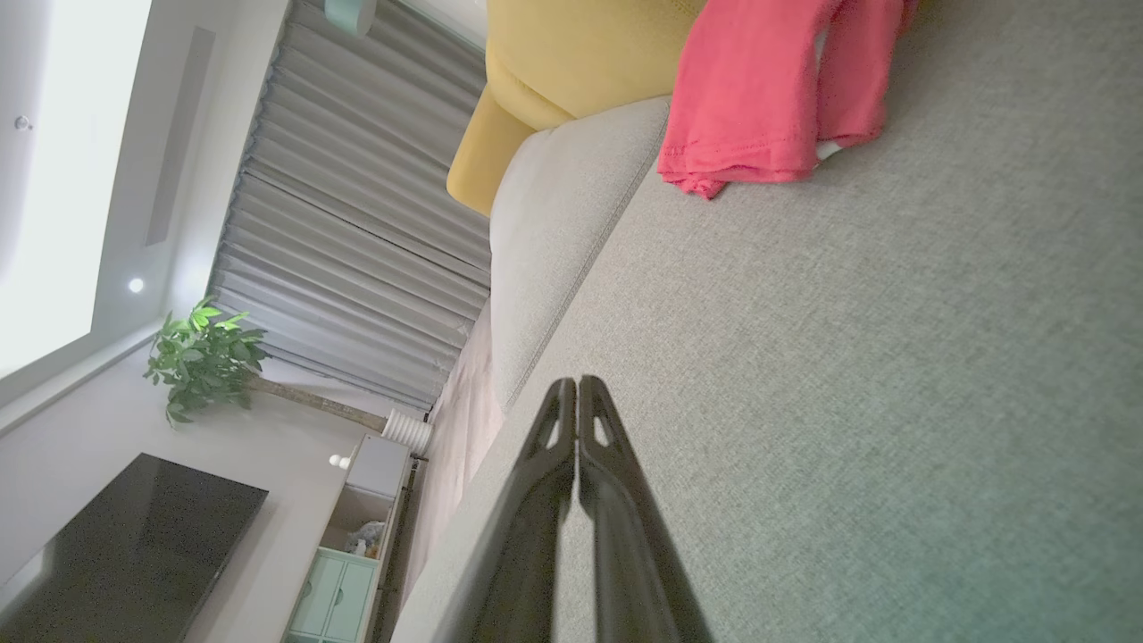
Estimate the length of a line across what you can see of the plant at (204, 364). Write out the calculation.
Physical size ≈ 76.9 cm
Edges: (184, 423), (222, 312)
Size in the image = √((222 - 184)² + (423 - 312)²) = 117 px
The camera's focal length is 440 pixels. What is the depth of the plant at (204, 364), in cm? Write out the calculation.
Distance from the camera = focal length × physical size / size in the image = 440 × 76.9 / 117 = 289.2 cm
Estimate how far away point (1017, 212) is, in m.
0.124
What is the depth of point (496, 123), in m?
2.503
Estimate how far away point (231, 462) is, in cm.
270.2
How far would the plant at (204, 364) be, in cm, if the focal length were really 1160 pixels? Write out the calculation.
Distance from the camera = focal length × physical size / size in the image = 1160 × 76.9 / 117 = 762.4 cm
